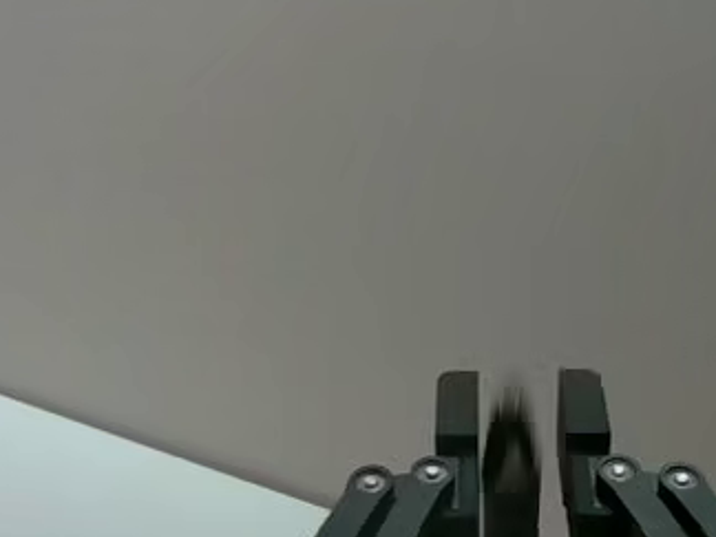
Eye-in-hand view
- Depth estimate for the spot at pixel (47,524), please. I need it in millimeters. Return JSON.
- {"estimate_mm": 441}
- Camera-to-spot at pixel (436,193) range? I need it in millimeters. Return JSON.
- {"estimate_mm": 430}
- Along the viewing direction, how far away is the spot at pixel (445,394)? I need it in millimeters. Return JSON.
- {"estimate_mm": 157}
- Determine whether the spot at pixel (237,370) is located at a distance greater than 800 mm from the camera. Return JSON.
- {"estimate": false}
- Checking: how far is the spot at pixel (80,396) from my camera right now? I need it in millimeters. Return JSON.
- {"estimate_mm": 537}
- Estimate the camera's range to the spot at pixel (449,279). I need it in millimeters. Return JSON.
- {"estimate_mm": 438}
- I need to know if the spot at pixel (204,270) is closer than 300 mm to the camera. Return JSON.
- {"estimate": false}
